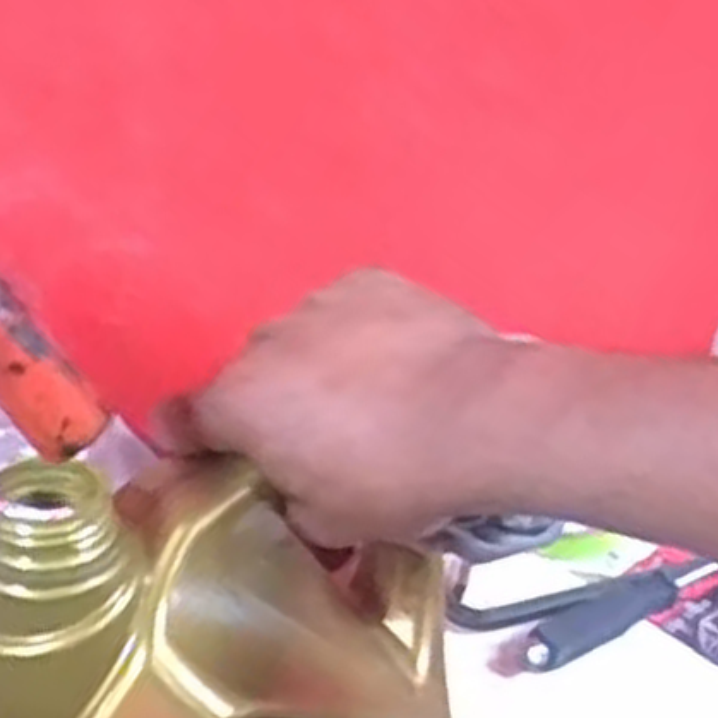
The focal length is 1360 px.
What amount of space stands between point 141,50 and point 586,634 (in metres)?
0.48

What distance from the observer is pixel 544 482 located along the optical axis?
393mm

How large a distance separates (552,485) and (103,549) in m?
0.14

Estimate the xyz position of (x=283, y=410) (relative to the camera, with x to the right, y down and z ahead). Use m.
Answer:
(-0.024, 0.017, 0.443)

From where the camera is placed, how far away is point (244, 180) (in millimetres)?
988

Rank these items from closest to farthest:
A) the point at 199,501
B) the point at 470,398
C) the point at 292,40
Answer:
the point at 470,398, the point at 199,501, the point at 292,40

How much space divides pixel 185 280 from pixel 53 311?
9.9 cm

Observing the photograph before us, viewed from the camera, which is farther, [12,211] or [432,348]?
[12,211]

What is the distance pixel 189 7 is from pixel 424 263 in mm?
269

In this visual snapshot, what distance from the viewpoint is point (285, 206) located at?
1.00 meters

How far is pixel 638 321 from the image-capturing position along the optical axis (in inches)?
43.76

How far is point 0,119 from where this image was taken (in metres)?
0.94

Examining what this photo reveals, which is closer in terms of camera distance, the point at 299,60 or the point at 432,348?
the point at 432,348

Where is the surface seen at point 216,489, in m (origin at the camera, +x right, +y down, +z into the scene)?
(-0.049, 0.045, 0.471)

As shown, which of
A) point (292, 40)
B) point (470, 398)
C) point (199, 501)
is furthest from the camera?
point (292, 40)

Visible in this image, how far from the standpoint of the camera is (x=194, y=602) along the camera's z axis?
43.9 cm

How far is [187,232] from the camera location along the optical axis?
1.00 m

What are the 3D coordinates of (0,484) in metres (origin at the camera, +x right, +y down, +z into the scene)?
(-0.112, 0.040, 0.434)

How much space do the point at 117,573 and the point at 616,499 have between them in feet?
0.53

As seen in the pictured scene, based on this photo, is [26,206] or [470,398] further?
[26,206]

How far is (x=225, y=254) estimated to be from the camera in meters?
1.01

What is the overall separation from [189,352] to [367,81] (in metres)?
0.24

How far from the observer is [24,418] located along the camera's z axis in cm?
39.6
